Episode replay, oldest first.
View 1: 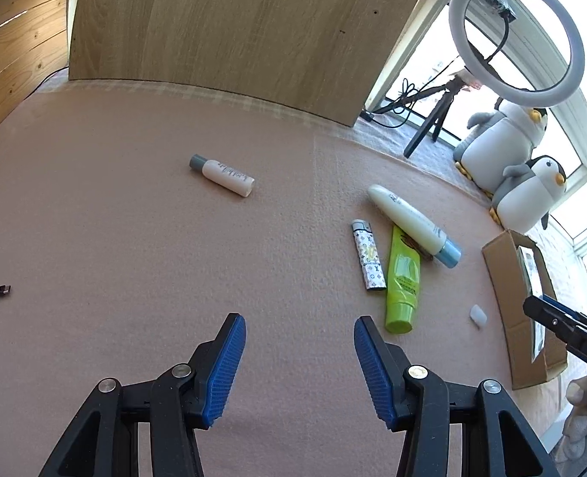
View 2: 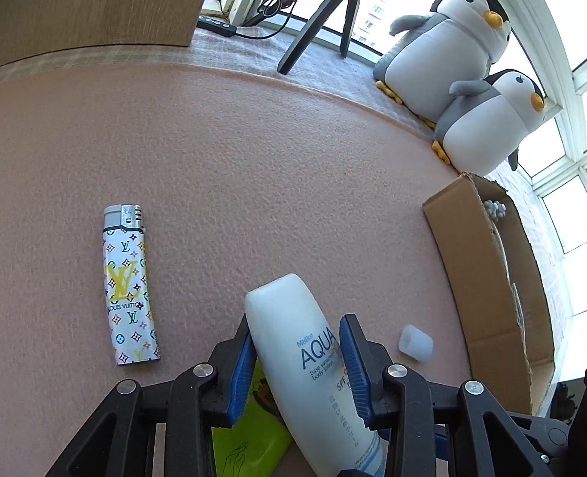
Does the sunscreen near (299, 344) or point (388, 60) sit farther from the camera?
point (388, 60)

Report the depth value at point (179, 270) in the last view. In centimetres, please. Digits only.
13.0

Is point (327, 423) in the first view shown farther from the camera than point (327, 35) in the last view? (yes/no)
No.

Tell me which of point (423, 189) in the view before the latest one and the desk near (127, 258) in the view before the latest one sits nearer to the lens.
desk near (127, 258) in the view before the latest one

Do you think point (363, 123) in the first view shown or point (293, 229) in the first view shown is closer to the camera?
point (293, 229) in the first view shown

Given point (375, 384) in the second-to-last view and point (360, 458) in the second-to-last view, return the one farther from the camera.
point (360, 458) in the second-to-last view

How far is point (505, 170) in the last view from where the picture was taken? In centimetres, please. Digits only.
65.3

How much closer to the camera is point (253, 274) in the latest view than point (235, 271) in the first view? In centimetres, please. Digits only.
7.4

